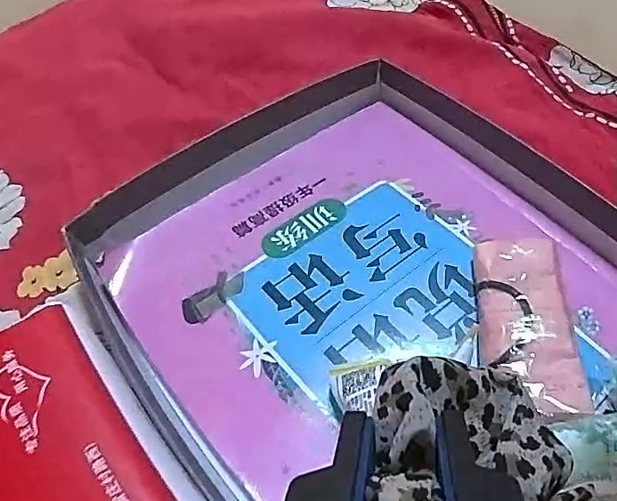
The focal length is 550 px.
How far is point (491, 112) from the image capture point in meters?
0.334

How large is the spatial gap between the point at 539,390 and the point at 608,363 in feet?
0.164

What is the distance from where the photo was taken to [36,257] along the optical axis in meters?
0.311

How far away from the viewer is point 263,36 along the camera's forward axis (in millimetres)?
411

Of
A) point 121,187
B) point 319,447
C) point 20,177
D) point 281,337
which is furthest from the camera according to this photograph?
point 20,177

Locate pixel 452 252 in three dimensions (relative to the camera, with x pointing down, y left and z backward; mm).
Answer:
(1, -74, -274)

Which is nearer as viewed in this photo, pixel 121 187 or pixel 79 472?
pixel 79 472

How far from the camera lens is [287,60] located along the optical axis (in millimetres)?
395

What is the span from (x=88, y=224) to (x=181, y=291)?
66 millimetres

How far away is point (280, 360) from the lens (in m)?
0.246

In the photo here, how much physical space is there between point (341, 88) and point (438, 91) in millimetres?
64

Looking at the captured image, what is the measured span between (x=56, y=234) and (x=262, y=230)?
138 millimetres

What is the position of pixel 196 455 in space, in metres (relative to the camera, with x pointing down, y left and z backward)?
(0.082, 0.048, -0.210)

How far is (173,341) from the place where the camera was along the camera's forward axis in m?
0.259

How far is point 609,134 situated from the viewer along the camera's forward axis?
319mm

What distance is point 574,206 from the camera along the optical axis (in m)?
0.266

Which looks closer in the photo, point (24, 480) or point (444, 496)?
point (444, 496)
